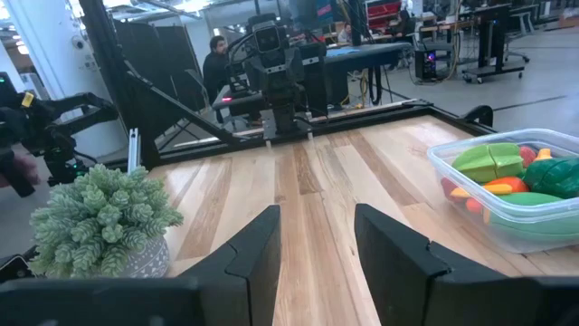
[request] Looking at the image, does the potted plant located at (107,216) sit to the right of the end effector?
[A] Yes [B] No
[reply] [B] No
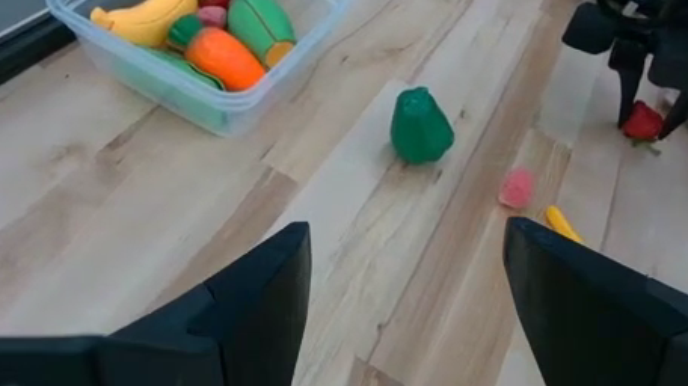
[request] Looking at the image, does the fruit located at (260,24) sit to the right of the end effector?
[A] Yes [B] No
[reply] [B] No
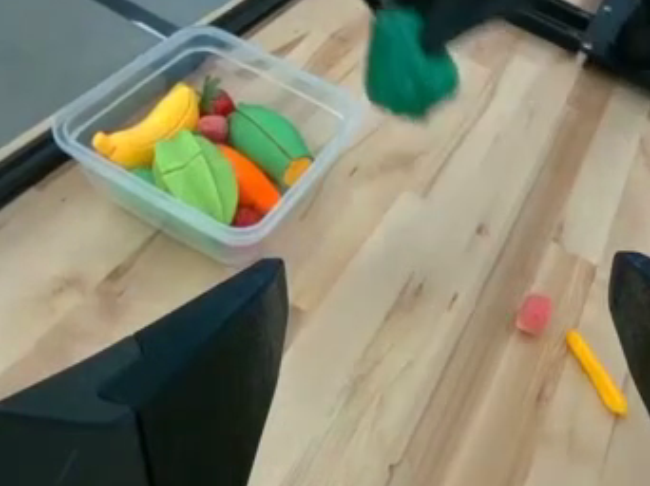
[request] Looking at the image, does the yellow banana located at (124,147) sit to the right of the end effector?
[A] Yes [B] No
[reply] [B] No
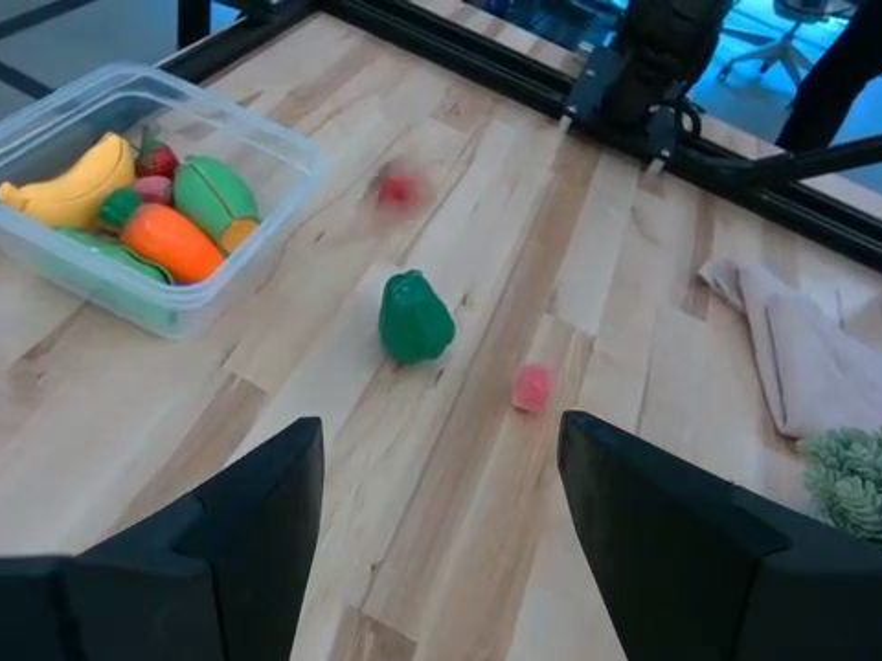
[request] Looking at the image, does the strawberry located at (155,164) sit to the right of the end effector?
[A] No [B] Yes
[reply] [A] No
